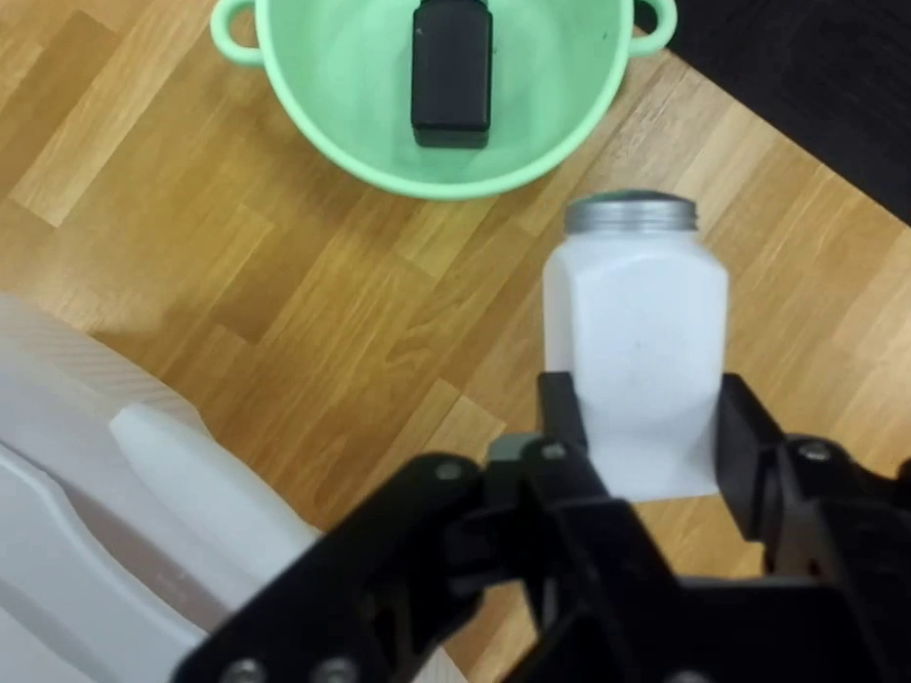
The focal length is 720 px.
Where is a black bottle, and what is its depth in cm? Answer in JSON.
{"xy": [452, 24], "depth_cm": 31.4}
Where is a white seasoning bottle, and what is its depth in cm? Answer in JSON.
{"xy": [635, 280], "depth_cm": 15.7}
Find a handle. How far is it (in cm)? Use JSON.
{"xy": [656, 44], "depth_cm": 31.2}
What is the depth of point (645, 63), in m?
0.359
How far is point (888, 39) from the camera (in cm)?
118.5
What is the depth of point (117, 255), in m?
0.344
